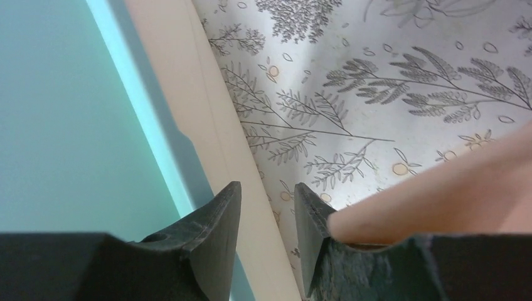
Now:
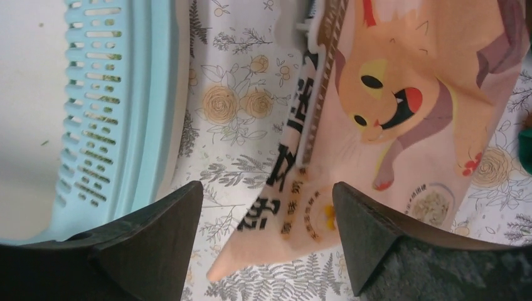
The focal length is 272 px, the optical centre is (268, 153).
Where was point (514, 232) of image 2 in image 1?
out of view
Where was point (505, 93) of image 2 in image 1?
out of view
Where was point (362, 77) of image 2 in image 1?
out of view
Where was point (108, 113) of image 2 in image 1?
out of view
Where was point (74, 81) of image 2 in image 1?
out of view
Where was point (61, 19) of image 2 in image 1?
out of view
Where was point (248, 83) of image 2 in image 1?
out of view
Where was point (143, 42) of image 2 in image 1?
out of view
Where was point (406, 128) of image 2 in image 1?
out of view
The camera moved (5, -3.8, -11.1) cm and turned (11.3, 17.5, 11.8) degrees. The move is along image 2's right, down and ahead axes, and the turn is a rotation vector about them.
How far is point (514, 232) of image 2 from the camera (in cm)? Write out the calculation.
Match in image 1: out of view, so can't triangulate
Estimated depth: about 25.1 cm
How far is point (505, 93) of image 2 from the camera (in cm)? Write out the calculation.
Match in image 1: out of view, so can't triangulate
Estimated depth: about 18.6 cm
